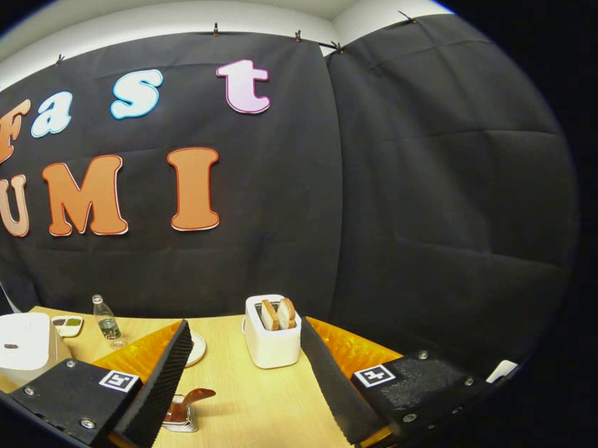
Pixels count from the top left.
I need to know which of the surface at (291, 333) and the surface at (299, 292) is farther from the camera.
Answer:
the surface at (299, 292)
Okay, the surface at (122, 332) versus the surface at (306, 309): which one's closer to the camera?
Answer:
the surface at (122, 332)
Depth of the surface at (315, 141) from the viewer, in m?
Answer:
0.793 m
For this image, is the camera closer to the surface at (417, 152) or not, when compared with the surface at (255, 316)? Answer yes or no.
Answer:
no
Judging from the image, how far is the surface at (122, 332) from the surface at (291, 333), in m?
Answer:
0.579 m
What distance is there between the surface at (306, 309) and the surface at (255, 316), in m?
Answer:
0.466 m
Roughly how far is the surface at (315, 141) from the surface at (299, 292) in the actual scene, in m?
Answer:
0.660 m
